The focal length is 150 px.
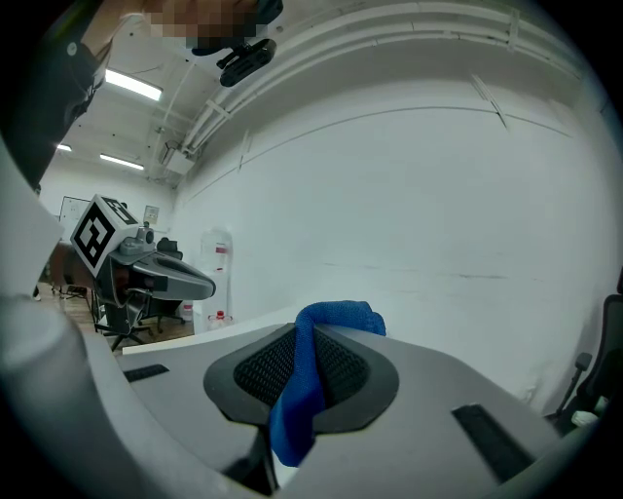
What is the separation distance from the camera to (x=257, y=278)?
3.953 ft

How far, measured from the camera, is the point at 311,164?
1.018 meters

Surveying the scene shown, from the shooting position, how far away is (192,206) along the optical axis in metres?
2.470

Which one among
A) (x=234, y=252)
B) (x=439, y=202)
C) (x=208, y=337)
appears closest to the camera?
(x=208, y=337)

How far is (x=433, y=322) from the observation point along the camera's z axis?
0.548m

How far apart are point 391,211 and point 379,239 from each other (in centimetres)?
16.7

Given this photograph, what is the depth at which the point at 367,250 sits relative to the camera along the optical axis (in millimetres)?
767

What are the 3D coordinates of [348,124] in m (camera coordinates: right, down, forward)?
(0.281, -0.940, 0.884)

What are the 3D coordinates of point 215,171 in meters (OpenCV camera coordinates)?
(-1.582, -1.324, 2.030)

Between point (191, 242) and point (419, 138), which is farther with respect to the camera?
point (191, 242)

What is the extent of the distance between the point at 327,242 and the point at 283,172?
2.478 feet

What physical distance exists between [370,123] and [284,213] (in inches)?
36.01

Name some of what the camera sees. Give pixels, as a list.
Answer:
- crumpled blue cloth [343,314]

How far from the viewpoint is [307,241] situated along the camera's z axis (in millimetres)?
976

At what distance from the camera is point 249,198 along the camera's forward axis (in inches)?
54.57

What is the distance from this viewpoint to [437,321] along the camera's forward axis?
0.539 meters

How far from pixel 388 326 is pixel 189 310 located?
2425 millimetres

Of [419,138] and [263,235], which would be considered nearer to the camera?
[419,138]
